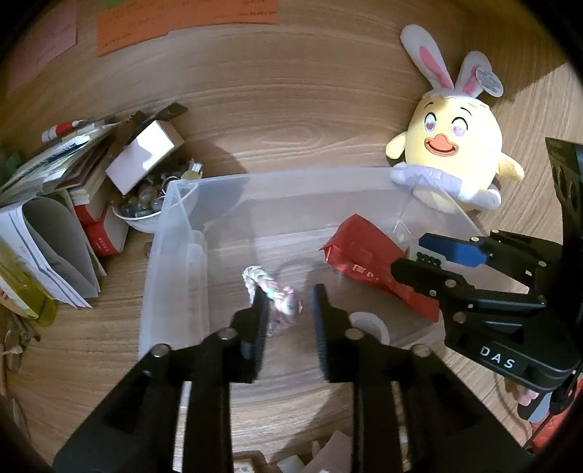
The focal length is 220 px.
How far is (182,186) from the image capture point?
16.4 centimetres

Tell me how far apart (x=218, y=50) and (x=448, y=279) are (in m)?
0.287

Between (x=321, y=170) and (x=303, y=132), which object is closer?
(x=321, y=170)

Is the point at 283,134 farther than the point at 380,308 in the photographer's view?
Yes

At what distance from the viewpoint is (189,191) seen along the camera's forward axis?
170 millimetres

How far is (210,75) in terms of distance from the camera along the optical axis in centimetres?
18.8

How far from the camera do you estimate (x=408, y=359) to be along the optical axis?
66 mm

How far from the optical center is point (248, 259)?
0.695ft

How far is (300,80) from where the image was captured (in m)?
0.221

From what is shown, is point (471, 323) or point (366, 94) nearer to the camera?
point (471, 323)

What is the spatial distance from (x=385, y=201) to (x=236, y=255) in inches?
6.81

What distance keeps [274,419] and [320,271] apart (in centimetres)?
13.6

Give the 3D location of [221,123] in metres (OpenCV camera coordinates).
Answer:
(-0.084, -0.134, 0.235)

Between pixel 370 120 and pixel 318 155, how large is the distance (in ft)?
0.316

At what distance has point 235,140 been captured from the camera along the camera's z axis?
25.6 cm

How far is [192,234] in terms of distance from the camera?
0.194m

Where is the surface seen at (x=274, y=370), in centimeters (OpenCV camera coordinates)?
(-1.2, 10.0, 14.3)

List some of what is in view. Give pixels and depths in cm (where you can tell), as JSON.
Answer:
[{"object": "clear plastic bin", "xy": [174, 226]}, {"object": "small box", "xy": [144, 156], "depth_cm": 16.3}, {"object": "red packet", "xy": [368, 254], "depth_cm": 19.1}, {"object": "white tape roll", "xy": [368, 324], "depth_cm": 14.4}]
